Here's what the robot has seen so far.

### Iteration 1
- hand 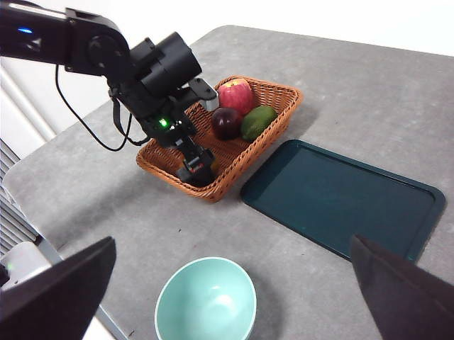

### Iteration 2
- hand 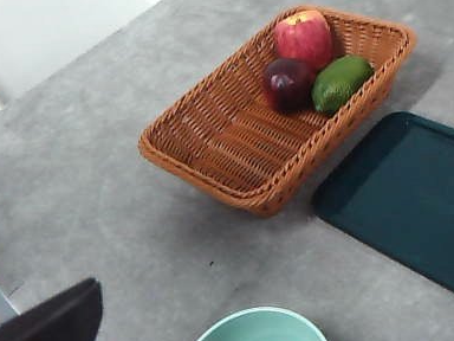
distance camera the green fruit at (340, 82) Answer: 56.3 cm.
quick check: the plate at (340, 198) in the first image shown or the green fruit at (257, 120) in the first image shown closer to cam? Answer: The plate.
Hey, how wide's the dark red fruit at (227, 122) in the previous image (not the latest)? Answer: 5.4 cm.
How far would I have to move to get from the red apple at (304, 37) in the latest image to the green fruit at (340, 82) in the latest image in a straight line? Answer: 8.7 cm.
